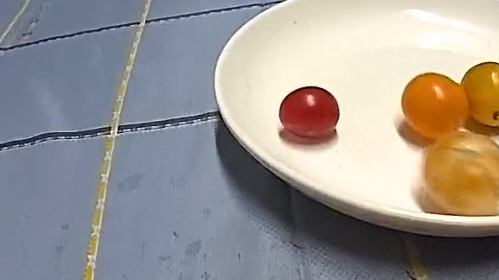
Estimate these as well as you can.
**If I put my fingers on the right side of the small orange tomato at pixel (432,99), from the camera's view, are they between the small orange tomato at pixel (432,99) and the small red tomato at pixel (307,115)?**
no

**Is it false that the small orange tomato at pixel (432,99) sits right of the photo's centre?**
no

